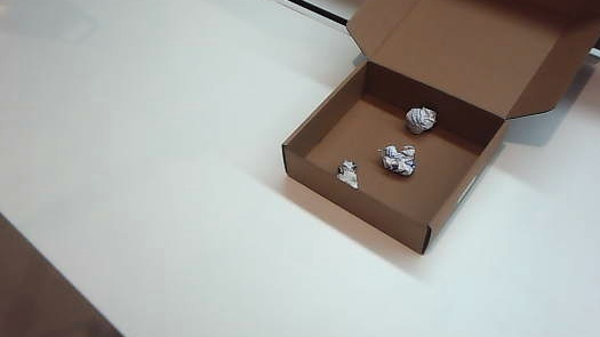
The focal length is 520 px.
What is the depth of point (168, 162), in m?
0.72
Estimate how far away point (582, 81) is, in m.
0.73
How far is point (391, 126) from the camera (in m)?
0.72
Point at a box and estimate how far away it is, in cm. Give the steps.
Position in the image: (478, 31)
Endpoints: (351, 19), (512, 117)
Apparent size = √((512 − 351)² + (117 − 19)²) = 188 px
True size ≈ 24.5 cm
Depth = focal length × true size / apparent size = 520 × 24.5 / 188 = 67.8 cm
